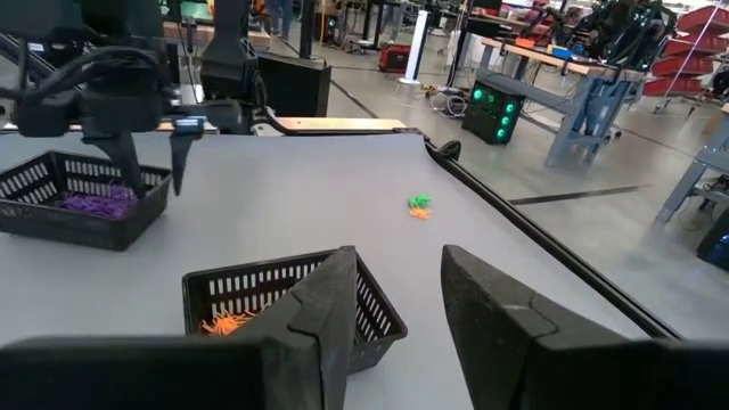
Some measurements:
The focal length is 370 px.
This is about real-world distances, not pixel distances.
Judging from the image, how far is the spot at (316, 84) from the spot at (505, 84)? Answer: The real-world distance between the spot at (316, 84) and the spot at (505, 84) is approximately 184.6cm.
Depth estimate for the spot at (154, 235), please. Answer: From where the picture was taken, the spot at (154, 235) is about 41.3cm away.
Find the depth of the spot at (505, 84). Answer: The spot at (505, 84) appears at a camera distance of 335.9cm.
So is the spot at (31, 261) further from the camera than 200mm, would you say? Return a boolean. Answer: true
